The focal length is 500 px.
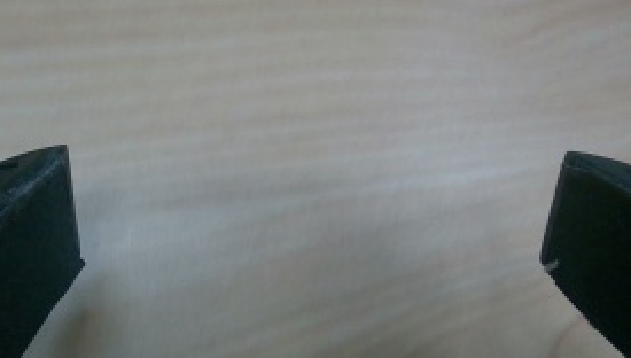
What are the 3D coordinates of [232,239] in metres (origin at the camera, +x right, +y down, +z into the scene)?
(-0.019, 0.014, 0.115)

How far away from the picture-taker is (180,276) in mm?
108

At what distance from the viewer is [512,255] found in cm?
12.9

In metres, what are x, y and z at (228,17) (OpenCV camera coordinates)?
(-0.027, -0.051, 0.152)

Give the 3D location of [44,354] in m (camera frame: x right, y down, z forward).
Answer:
(-0.053, 0.035, 0.094)

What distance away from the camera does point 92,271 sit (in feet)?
0.34

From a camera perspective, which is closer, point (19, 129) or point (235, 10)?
point (19, 129)

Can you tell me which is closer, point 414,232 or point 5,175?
point 5,175

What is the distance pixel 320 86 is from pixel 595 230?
3.24 inches

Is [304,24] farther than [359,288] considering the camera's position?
Yes

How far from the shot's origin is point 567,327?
0.12 meters

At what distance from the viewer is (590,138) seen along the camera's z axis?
0.16 m

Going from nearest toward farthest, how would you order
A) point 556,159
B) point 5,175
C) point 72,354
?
point 5,175, point 72,354, point 556,159

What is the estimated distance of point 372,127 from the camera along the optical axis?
0.14m

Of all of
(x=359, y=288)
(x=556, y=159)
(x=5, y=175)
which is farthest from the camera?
(x=556, y=159)

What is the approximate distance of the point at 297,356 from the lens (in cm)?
10.5

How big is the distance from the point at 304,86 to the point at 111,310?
0.08 metres

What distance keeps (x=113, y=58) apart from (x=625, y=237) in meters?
0.12

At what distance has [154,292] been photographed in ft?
0.34

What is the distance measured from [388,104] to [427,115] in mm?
12

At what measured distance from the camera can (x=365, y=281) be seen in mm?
117

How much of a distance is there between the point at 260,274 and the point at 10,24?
0.334ft
